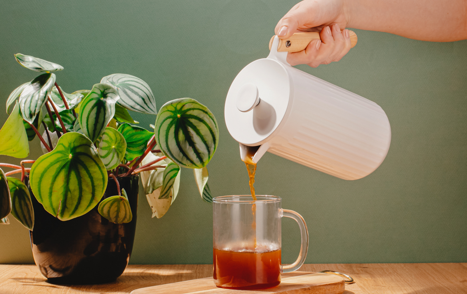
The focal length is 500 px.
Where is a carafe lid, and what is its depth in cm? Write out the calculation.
Location: (257, 101)
Edges: (241, 142), (285, 52)
Apparent size = sqrt((285 - 241)^2 + (142 - 52)^2) = 100 px
Actual size: about 11.3 cm
Distance = focal length * actual size / apparent size = 500 * 11.3 / 100 = 56.5 cm
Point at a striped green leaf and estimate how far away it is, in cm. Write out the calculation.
Location: (69, 177)
Edges: (58, 218), (81, 134)
Apparent size = sqrt((81 - 58)^2 + (218 - 134)^2) = 87 px
Actual size: about 9.1 cm
Distance = focal length * actual size / apparent size = 500 * 9.1 / 87 = 52.3 cm
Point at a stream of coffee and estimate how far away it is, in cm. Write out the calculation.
Location: (251, 181)
Edges: (250, 147), (256, 247)
Apparent size = sqrt((256 - 250)^2 + (247 - 147)^2) = 100 px
Actual size: about 12.2 cm
Distance = focal length * actual size / apparent size = 500 * 12.2 / 100 = 61.0 cm
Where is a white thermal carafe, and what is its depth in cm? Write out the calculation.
Location: (306, 119)
Edges: (230, 88), (386, 153)
Apparent size = sqrt((386 - 230)^2 + (153 - 88)^2) = 169 px
Actual size: about 19.4 cm
Distance = focal length * actual size / apparent size = 500 * 19.4 / 169 = 57.4 cm
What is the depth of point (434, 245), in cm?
79.8
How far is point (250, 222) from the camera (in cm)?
61.3
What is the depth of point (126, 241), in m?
0.668
